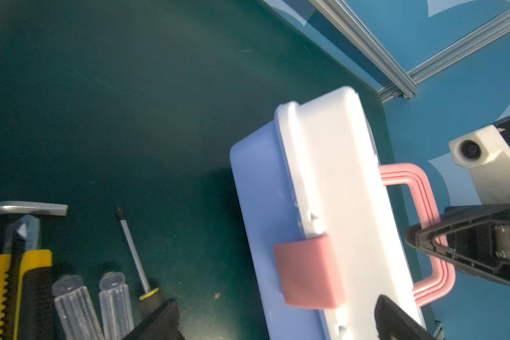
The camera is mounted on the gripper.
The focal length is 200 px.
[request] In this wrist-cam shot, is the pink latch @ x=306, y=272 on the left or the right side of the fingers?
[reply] Right
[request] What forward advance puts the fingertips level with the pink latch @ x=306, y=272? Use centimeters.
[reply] 4 centimeters
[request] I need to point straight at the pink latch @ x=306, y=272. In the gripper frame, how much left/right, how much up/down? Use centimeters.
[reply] Right 2 centimeters and down 3 centimeters
